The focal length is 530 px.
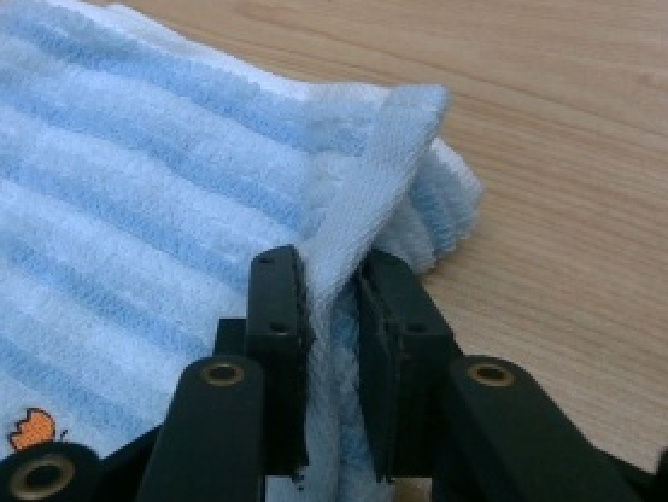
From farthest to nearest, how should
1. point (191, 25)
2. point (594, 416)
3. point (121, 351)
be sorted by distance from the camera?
1. point (191, 25)
2. point (594, 416)
3. point (121, 351)

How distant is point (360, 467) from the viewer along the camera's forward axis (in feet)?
0.27

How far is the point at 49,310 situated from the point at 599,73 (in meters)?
0.14

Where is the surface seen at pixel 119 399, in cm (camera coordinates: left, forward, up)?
(3.5, 8.1, -2.4)

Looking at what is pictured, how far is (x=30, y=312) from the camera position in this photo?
0.09 metres

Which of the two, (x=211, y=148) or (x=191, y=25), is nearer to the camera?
(x=211, y=148)

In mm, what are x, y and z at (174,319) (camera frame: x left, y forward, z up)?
(27, 87, -12)

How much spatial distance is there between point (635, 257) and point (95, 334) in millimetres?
111

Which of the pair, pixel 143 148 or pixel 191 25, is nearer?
pixel 143 148

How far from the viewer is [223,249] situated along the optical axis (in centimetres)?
9.4

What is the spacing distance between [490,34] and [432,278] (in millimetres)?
88

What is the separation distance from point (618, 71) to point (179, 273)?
0.12 meters

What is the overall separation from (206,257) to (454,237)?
46mm

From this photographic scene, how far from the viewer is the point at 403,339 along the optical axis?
0.07 metres

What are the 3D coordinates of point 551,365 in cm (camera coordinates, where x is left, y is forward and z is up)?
(-4.3, 10.9, -2.3)

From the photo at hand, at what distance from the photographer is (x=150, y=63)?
129mm

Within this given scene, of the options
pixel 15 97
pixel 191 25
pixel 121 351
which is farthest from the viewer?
pixel 191 25

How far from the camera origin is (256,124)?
111mm

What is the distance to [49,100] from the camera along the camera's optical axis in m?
0.13

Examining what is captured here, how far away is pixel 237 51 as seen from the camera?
155mm

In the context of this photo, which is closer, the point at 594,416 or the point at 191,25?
the point at 594,416

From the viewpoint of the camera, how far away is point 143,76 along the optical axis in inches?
5.02

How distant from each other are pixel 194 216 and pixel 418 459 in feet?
0.18
